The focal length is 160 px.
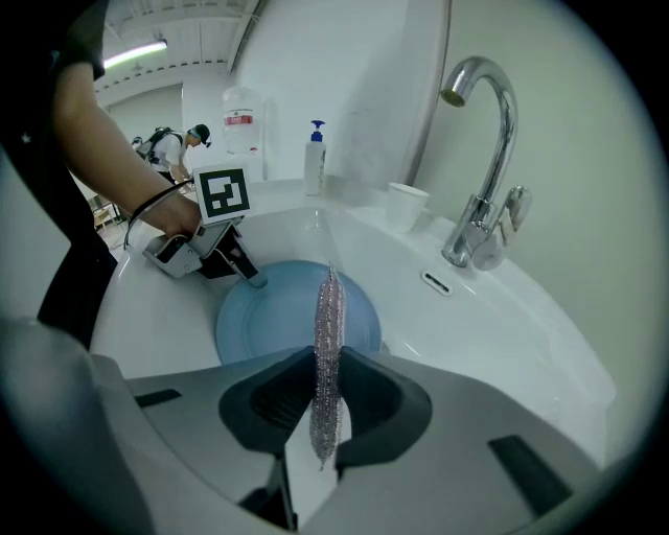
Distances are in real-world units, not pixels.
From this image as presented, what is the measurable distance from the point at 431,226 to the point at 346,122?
1.234 feet

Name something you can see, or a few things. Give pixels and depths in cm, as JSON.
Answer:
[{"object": "scrubber", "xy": [329, 319], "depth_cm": 10.4}]

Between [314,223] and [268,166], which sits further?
[268,166]

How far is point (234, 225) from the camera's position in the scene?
167 millimetres

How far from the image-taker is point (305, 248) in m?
0.379

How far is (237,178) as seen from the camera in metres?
0.152

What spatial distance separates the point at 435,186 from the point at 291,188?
0.421 metres

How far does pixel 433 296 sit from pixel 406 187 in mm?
194

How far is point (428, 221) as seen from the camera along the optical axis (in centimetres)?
27.4

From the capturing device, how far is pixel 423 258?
0.223 meters

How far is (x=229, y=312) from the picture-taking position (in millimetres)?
208

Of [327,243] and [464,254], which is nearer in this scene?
[464,254]

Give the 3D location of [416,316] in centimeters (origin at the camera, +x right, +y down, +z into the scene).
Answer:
(14.1, 8.0, 23.7)

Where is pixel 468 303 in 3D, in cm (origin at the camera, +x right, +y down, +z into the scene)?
(19.2, 5.0, 17.7)

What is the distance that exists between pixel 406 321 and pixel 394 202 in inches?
8.07

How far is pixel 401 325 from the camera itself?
257 mm

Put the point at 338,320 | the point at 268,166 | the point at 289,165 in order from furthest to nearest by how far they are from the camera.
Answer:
the point at 268,166 → the point at 289,165 → the point at 338,320

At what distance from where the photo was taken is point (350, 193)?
39.9 cm
